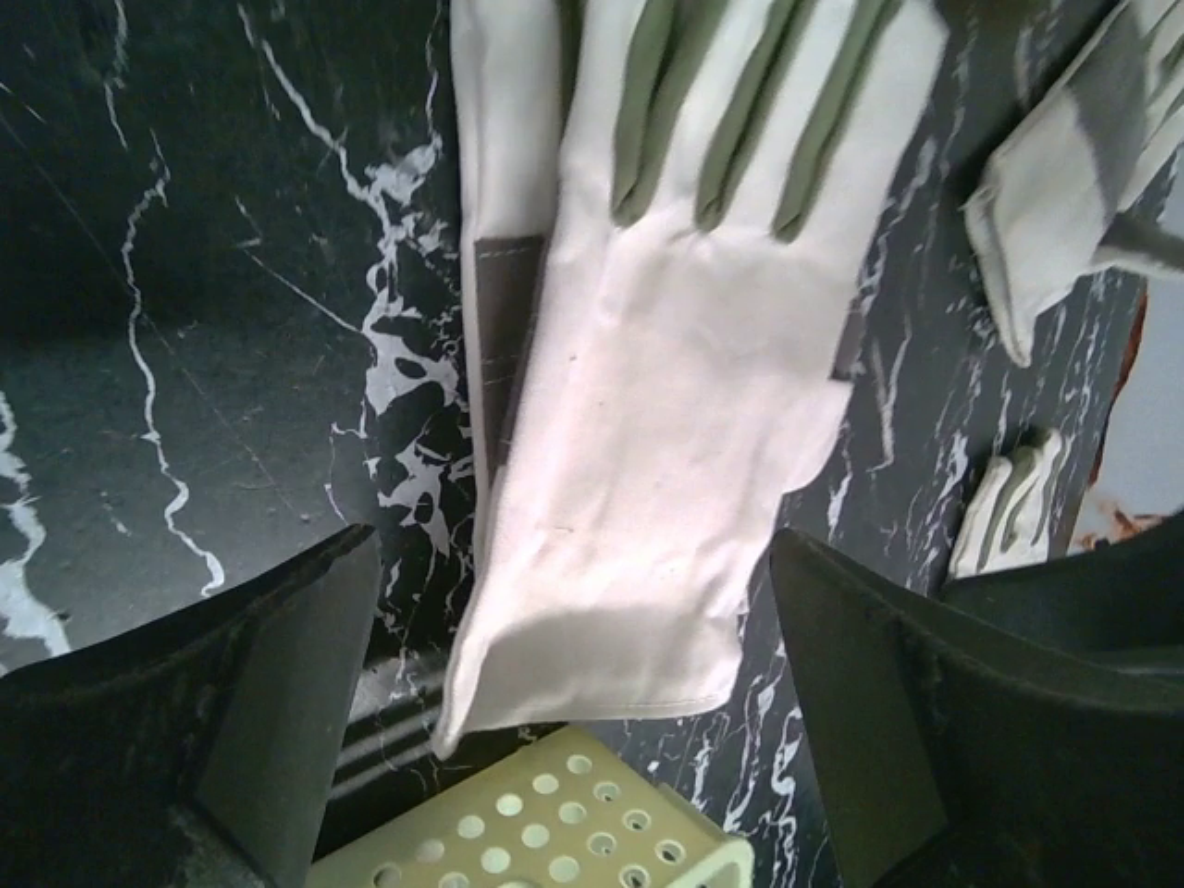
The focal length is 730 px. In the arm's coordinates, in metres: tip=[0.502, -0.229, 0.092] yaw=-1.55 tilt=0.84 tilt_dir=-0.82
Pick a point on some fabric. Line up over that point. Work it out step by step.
Fabric: at (685, 398)
Where the gripper would land: (403, 444)
Error right in the image: about 0.084 m
Error up in the image: about 0.005 m
Image right, in the arm's axes = (cos(yaw), sin(yaw)) = (cos(-1.55), sin(-1.55)) = (0.021, -1.000)
Image up, in the arm's axes = (-sin(yaw), cos(yaw)) = (1.000, 0.021)
Move = error right * image right + error up * image up = 0.084 * (0.021, -1.000) + 0.005 * (1.000, 0.021) = (0.007, -0.084) m
New position = tip + move = (0.502, -0.229) + (0.007, -0.084) = (0.509, -0.313) m
Distance to move = sqrt(0.007^2 + (-0.084)^2) = 0.084 m
Lined up before moving (within 0.02 m)? 0.084 >= 0.02, so no
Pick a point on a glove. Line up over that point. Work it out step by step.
Glove: at (1049, 222)
Where the gripper would land: (403, 444)
Error right in the image: about 0.360 m
Error up in the image: about 0.053 m
Image right, in the arm's axes = (cos(yaw), sin(yaw)) = (cos(-1.55), sin(-1.55)) = (0.021, -1.000)
Image up, in the arm's axes = (-sin(yaw), cos(yaw)) = (1.000, 0.021)
Move = error right * image right + error up * image up = 0.360 * (0.021, -1.000) + 0.053 * (1.000, 0.021) = (0.061, -0.359) m
New position = tip + move = (0.502, -0.229) + (0.061, -0.359) = (0.563, -0.588) m
Distance to move = sqrt(0.061^2 + (-0.359)^2) = 0.364 m
Lined up before moving (within 0.02 m)? 0.364 >= 0.02, so no
